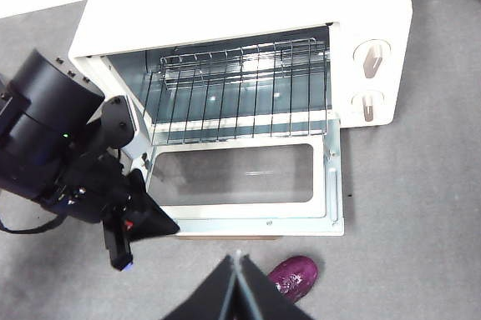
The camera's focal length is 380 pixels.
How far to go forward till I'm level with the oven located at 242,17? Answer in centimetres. 31.3 centimetres
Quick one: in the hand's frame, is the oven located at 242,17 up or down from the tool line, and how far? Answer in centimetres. 9.8 centimetres up
